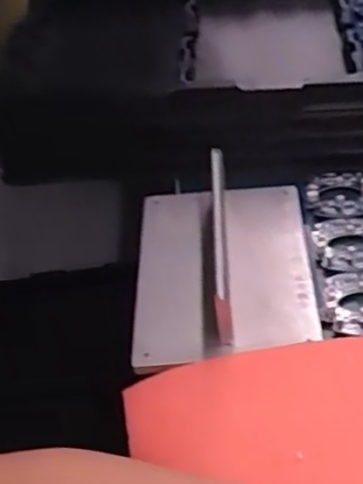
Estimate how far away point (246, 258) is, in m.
0.49
